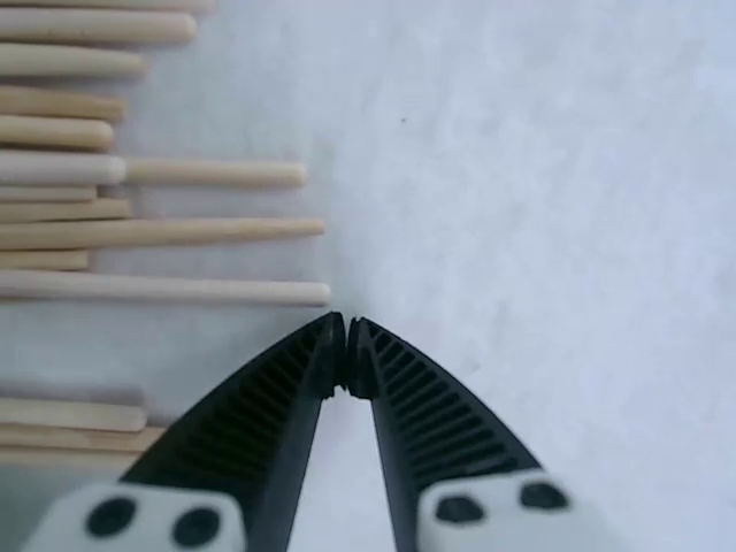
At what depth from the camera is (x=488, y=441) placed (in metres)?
0.088

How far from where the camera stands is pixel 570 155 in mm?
131

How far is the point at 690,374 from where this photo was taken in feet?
0.481

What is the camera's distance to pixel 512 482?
77 millimetres

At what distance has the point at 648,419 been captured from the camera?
0.148 m

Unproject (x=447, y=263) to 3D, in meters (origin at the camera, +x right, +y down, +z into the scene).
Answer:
(0.022, -0.001, 0.132)

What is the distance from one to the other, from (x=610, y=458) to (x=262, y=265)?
11.1 cm

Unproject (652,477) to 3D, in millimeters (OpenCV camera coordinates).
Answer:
(84, 60, 152)

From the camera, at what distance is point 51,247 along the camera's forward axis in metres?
0.114

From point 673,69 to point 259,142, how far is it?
103mm

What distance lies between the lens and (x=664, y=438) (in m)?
0.150

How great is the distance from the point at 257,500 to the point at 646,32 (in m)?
0.134

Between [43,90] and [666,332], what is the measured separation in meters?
0.163

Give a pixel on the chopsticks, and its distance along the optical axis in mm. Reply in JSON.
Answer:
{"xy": [162, 234], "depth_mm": 118}

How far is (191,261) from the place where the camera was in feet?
0.402
